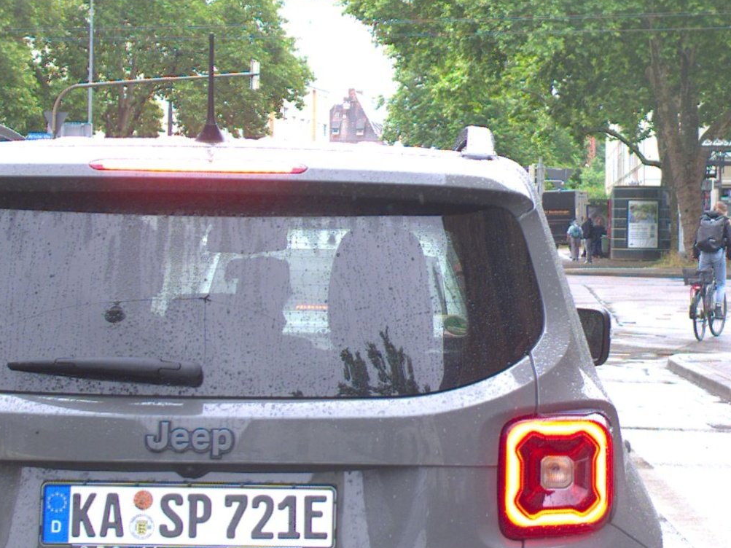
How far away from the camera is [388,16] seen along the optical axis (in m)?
76.9

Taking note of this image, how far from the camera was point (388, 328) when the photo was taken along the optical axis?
441 centimetres

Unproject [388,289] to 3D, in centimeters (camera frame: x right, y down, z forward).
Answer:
(4, 3, 441)

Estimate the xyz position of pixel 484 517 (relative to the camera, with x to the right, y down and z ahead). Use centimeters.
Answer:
(21, 43, 444)

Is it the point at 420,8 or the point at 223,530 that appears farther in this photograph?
the point at 420,8

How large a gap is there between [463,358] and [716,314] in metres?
28.8

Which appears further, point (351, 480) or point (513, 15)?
point (513, 15)

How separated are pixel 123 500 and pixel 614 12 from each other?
67310mm

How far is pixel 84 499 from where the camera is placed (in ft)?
14.4

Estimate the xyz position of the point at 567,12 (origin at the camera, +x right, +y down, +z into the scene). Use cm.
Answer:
(573, -737, 7058)

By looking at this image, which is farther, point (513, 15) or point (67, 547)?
point (513, 15)

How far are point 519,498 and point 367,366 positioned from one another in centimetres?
36

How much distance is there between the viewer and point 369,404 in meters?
4.43

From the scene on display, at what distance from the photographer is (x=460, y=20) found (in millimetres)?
74155

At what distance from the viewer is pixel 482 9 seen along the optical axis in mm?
78614

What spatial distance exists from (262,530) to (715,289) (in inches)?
1123

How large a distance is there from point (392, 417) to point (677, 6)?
246ft

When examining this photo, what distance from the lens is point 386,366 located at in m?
4.50

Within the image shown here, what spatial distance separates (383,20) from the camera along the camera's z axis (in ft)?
253

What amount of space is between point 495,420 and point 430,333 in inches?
9.0

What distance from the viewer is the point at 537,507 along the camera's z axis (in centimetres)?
453
